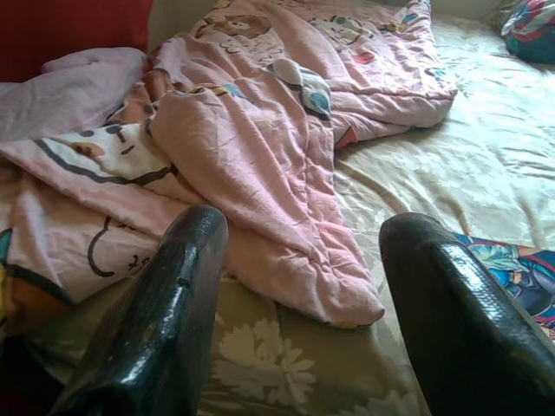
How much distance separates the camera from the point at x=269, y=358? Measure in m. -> 0.313 m.
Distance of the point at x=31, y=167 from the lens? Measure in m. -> 0.324 m.
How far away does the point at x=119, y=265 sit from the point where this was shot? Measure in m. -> 0.320 m.
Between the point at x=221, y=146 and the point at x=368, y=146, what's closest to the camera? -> The point at x=221, y=146.
